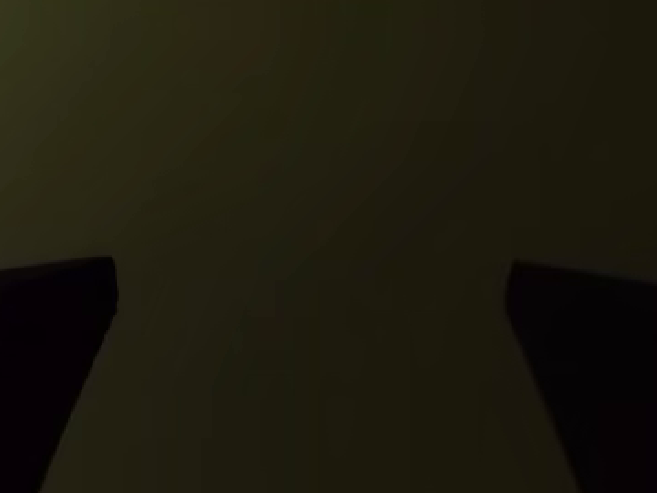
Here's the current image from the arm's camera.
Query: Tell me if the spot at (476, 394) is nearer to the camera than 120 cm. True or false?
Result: true
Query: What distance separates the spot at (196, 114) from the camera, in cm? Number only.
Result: 70
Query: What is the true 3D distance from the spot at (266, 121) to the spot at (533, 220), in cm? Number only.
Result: 33
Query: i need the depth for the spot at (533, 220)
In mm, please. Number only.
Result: 702
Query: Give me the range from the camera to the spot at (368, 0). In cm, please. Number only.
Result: 75
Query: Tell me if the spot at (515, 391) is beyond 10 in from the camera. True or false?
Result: true
